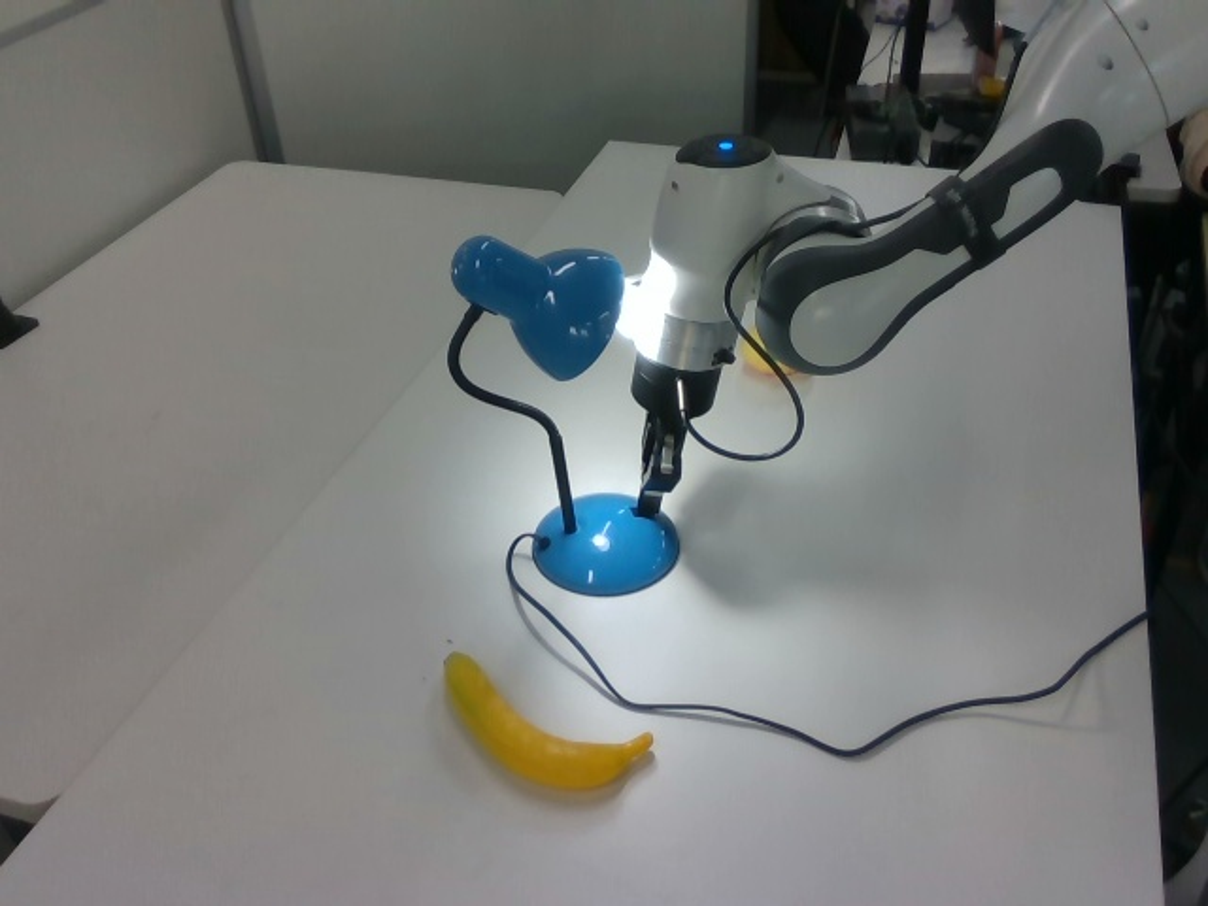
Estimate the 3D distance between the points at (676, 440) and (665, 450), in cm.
1.3
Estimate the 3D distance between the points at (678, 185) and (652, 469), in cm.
24.4
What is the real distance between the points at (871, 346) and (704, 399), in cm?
18.2
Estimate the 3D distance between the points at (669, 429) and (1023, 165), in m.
0.351
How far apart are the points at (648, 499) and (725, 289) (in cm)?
23.5
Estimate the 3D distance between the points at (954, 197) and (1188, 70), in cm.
17.5
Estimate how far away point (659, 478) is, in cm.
97.9
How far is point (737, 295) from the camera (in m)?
0.911
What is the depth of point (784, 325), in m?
0.821
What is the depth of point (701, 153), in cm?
85.4
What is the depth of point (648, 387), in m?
0.964
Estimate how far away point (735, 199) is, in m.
0.850
